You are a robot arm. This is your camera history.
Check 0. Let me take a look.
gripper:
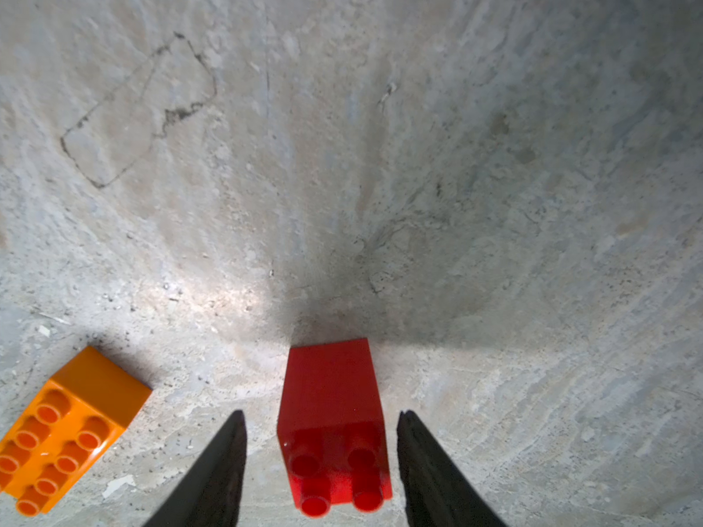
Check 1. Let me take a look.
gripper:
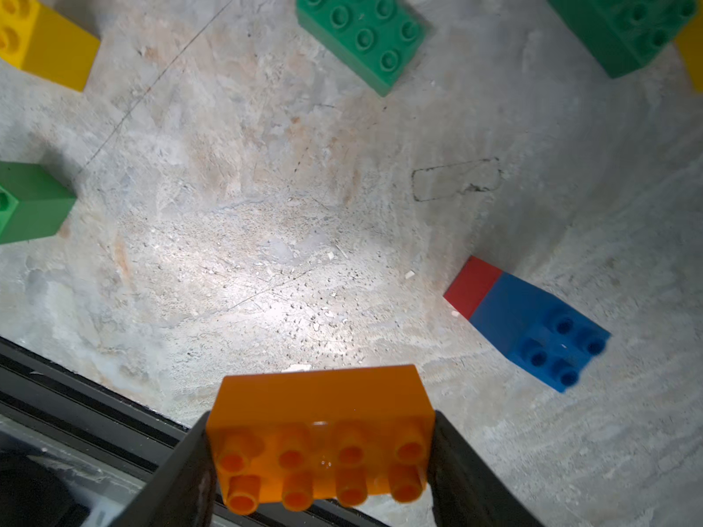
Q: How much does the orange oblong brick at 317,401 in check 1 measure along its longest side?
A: Approximately 0.062 meters.
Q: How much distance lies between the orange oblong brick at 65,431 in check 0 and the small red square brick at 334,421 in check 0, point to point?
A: About 0.107 meters, straight-line.
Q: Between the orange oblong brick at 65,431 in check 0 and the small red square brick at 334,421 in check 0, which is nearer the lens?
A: The small red square brick sits closer.
